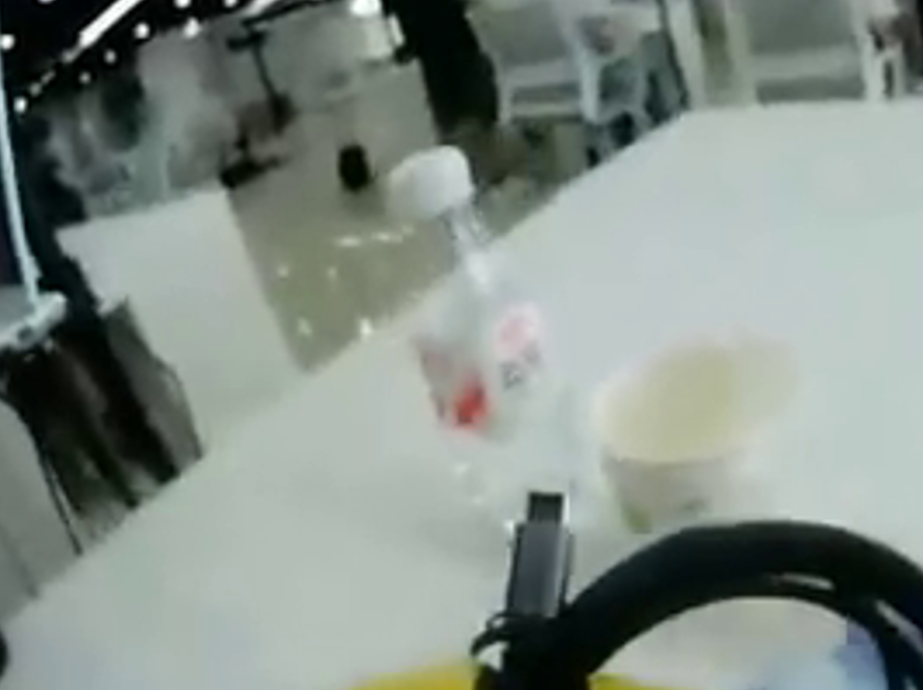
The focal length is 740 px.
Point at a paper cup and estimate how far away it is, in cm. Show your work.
Location: (678, 421)
Opposite edges: (597, 450), (772, 420)
Apparent size = √((772 − 597)² + (450 − 420)²) = 178 px
Actual size ≈ 6.3 cm
Depth = focal length × actual size / apparent size = 740 × 6.3 / 178 = 26.2 cm
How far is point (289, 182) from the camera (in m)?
4.940
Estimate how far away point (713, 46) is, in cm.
369.9
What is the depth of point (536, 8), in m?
2.563
